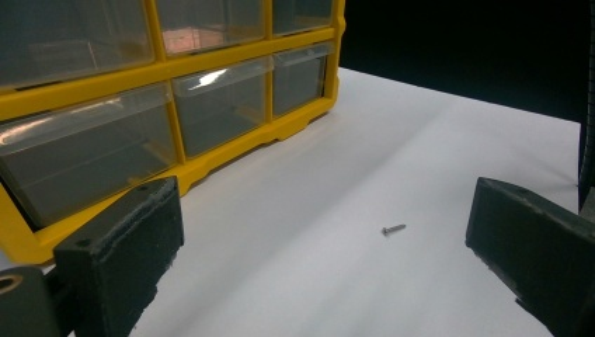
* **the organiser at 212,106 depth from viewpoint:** 29.3 centimetres
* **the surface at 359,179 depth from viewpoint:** 32.3 centimetres
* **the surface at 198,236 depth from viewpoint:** 24.9 centimetres
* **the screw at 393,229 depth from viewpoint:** 26.4 centimetres
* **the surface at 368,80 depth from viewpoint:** 58.1 centimetres
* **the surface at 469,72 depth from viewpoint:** 55.7 centimetres
